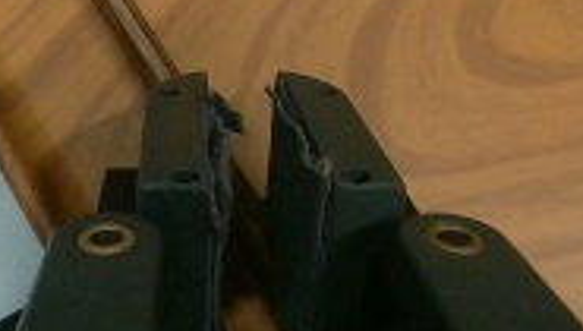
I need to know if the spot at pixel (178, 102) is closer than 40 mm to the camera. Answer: no
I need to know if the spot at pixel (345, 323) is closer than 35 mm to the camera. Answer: no
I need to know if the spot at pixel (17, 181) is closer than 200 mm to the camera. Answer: yes
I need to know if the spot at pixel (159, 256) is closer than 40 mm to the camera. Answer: no
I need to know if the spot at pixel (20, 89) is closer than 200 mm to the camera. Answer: yes
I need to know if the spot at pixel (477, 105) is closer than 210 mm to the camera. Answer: yes
